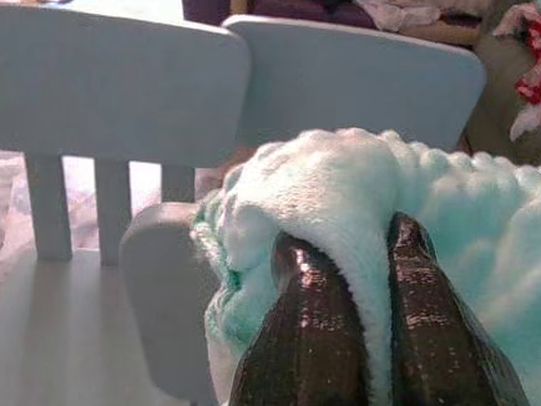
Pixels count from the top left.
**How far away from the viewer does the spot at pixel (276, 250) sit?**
Around 9 cm.

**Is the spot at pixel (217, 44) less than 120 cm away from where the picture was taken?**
Yes.

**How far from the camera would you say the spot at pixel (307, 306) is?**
Around 7 cm.

